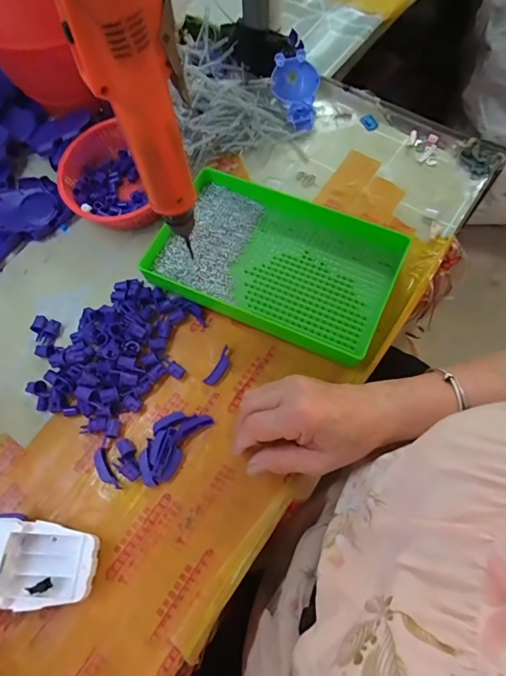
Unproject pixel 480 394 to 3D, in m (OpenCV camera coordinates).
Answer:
(0.188, 0.047, 0.343)

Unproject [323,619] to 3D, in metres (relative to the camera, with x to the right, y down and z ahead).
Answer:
(0.049, 0.195, 0.286)

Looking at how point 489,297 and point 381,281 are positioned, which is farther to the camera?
point 489,297

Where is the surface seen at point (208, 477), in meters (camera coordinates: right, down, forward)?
(-0.040, 0.126, 0.375)

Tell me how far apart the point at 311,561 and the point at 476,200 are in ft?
1.393

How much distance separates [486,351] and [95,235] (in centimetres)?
121.9

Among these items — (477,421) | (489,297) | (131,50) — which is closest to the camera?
(131,50)

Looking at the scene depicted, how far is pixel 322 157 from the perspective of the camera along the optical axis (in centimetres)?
51.8

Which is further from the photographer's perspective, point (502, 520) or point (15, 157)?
point (15, 157)

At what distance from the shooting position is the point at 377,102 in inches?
20.94

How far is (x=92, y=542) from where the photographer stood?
1.130 ft

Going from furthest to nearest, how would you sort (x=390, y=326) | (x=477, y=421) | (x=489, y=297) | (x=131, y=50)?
(x=489, y=297) → (x=390, y=326) → (x=477, y=421) → (x=131, y=50)

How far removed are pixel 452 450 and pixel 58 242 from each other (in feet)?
1.504

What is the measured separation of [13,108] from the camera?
1.788 feet

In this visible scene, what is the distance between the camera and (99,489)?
0.376 metres

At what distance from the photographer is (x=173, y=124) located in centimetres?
24.5

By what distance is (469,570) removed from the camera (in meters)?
0.205

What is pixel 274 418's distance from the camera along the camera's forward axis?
0.316m

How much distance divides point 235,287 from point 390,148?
273 millimetres

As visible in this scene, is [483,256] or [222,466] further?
[483,256]

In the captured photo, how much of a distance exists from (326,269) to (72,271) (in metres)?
0.284

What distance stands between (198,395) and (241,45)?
44.4 cm

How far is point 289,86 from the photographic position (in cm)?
53.6
